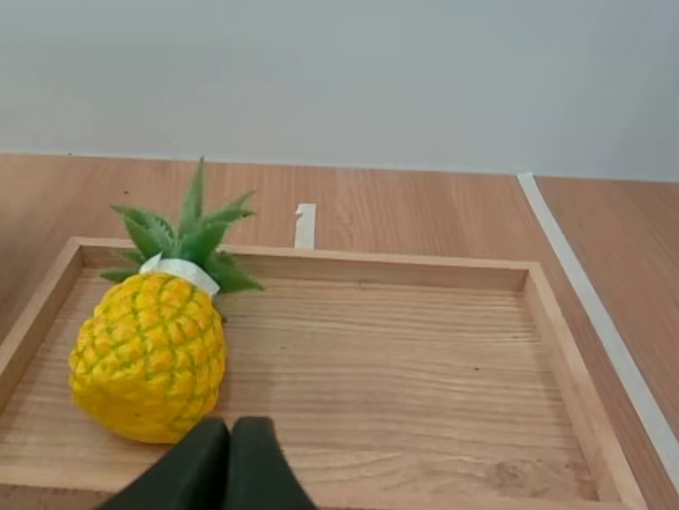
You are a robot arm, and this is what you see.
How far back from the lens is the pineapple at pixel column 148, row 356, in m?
Approximately 0.227 m.
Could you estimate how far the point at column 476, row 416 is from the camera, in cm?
Approximately 27.7 cm.
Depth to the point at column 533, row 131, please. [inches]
Approximately 18.7 in.
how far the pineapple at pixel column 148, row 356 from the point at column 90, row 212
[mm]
Approximately 221 mm.
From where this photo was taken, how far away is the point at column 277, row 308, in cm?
Approximately 32.9 cm.
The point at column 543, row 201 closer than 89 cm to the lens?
Yes.
